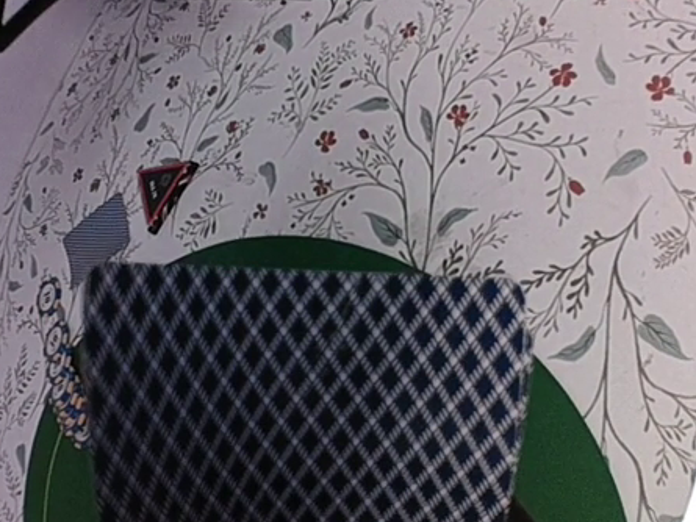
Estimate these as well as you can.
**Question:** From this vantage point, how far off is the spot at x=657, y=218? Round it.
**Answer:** 26 cm

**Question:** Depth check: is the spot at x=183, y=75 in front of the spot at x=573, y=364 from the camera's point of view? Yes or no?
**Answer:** No

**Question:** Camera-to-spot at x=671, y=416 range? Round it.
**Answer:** 23 cm

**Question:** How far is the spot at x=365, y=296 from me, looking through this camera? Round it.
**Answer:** 6 cm

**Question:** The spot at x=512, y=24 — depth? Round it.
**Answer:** 33 cm

